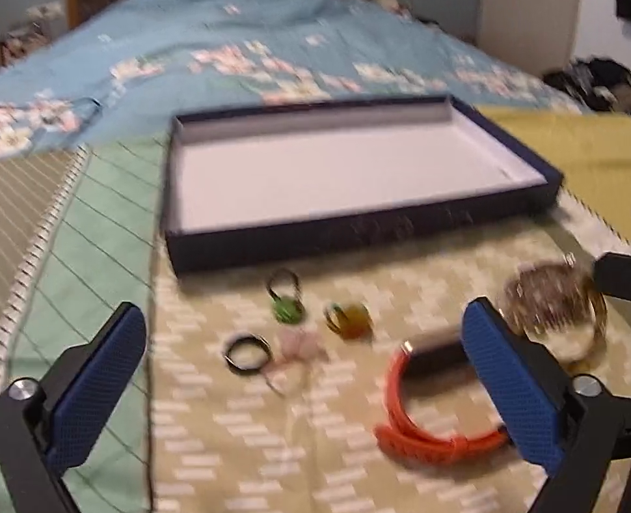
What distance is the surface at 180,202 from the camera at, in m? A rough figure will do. about 0.28 meters
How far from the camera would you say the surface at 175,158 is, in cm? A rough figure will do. about 31 centimeters
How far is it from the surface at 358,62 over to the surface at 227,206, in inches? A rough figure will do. about 33 inches
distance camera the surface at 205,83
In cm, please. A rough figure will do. about 61 centimeters
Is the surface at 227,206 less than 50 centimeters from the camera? yes
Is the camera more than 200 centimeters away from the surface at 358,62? no
